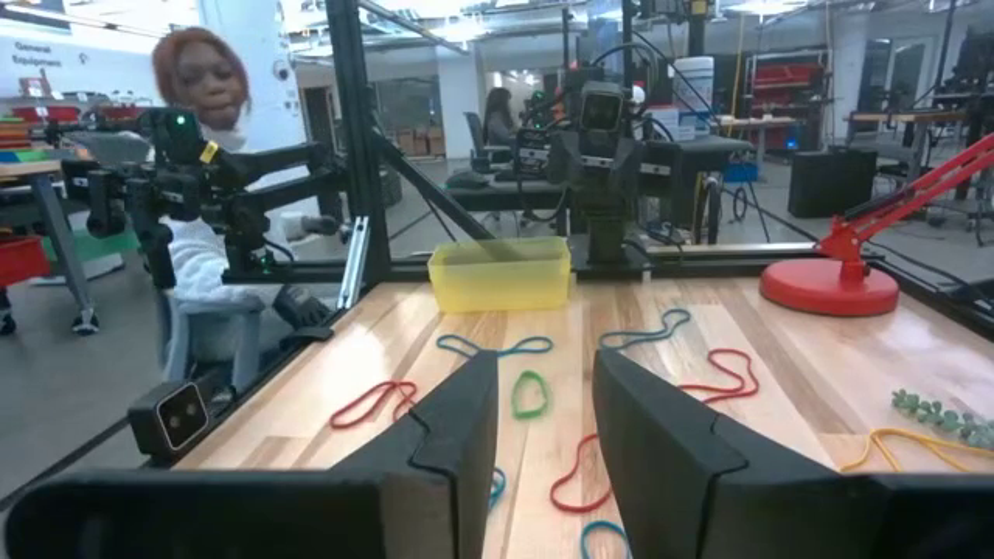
The actual length of the yellow translucent bin is close to 176 mm.
